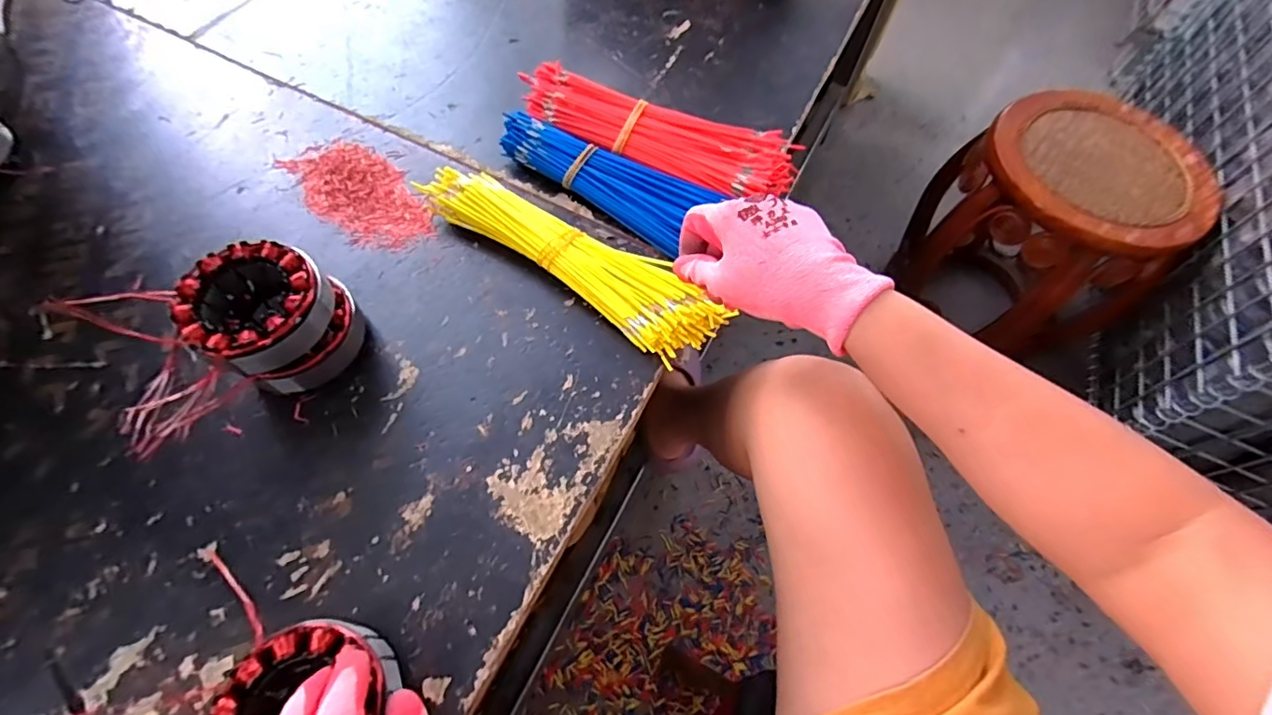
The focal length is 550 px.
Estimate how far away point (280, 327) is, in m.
0.35
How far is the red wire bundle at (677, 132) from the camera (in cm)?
51.4
